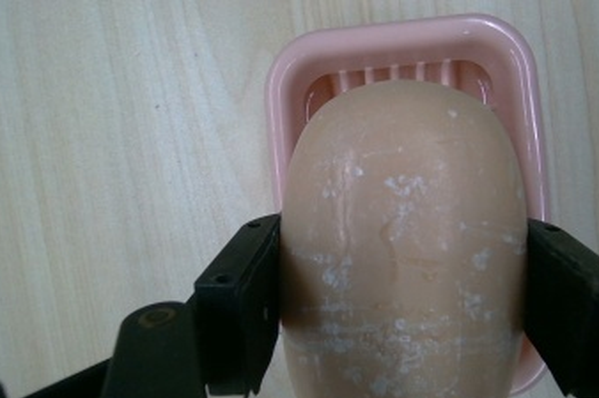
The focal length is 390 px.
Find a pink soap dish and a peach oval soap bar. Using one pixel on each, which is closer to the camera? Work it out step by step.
Pink soap dish: pixel (465, 52), depth ≈ 12.0 cm
Peach oval soap bar: pixel (404, 216), depth ≈ 6.7 cm
Compare the depths: 6.7 < 12.0
Closer: peach oval soap bar
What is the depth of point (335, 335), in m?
0.071
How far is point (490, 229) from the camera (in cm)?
7.0
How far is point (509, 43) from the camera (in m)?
0.117
